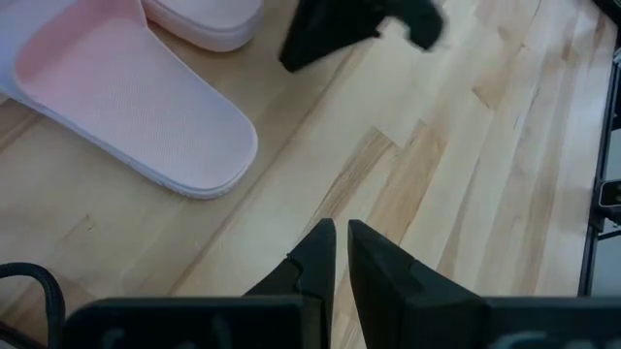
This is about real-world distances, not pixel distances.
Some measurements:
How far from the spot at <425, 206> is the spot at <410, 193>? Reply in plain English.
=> Approximately 0.8 in.
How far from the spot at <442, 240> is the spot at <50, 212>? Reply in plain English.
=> Approximately 12.2 in.
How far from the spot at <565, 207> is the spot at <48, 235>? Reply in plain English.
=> Approximately 19.6 in.
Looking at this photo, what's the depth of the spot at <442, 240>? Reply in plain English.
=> Approximately 11.7 in.
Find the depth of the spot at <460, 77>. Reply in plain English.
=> 14.3 in, roughly.
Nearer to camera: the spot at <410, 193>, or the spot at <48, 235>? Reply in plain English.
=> the spot at <48, 235>
